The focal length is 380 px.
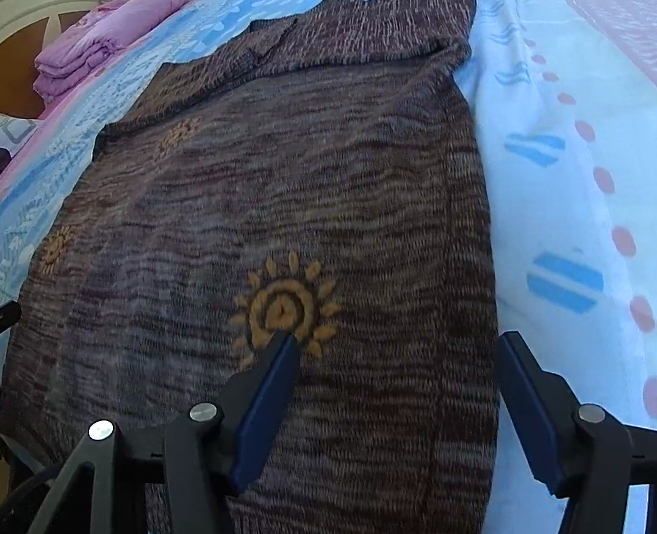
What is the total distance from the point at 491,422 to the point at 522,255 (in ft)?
0.21

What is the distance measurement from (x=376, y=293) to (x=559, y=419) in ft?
0.29

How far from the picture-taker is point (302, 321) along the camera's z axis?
151 millimetres

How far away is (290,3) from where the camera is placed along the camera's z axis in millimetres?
494

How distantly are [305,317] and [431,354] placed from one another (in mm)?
53

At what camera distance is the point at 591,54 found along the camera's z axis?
0.594 feet

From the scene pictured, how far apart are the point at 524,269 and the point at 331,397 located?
0.09 meters

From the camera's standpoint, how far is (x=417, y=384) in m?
0.12

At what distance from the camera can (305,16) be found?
0.37 metres

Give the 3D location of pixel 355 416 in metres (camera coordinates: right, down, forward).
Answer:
(0.008, 0.052, 0.124)

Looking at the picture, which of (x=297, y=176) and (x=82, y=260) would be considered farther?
(x=82, y=260)

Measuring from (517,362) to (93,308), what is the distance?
9.30 inches

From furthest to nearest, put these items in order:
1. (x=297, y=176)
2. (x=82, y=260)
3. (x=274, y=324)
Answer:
(x=82, y=260) → (x=297, y=176) → (x=274, y=324)

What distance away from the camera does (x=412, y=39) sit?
249mm

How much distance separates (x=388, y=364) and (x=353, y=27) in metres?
0.31

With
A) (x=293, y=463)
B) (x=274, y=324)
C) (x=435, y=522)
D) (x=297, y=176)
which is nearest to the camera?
(x=435, y=522)

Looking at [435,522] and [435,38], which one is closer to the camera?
[435,522]

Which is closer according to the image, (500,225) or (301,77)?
(500,225)

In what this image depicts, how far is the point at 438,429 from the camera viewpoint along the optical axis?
0.369 ft

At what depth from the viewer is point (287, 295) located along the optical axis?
6.27 inches

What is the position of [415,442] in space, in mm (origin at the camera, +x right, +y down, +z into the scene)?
(27, 59, 113)

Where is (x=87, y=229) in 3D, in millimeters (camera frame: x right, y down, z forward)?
(-206, -27, 268)

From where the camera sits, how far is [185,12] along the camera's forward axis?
80.0 cm
